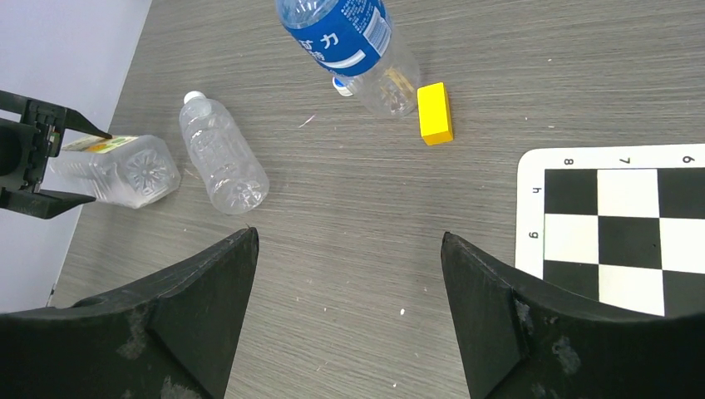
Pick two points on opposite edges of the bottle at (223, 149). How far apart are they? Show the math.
True size ≈ 6.2 cm
Opposite edges: (194, 164), (244, 139)
Apparent size = √((244 − 194)² + (164 − 139)²) = 56 px
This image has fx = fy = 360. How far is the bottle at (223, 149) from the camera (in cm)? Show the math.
Distance = focal length × true size ÷ apparent size = 360 × 6.2 ÷ 56 = 39.9 cm
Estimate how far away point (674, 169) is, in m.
0.26
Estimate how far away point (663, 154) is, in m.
0.26
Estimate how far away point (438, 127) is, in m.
0.32
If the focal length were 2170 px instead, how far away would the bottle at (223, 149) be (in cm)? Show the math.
Distance = focal length × true size ÷ apparent size = 2170 × 6.2 ÷ 56 = 240.2 cm
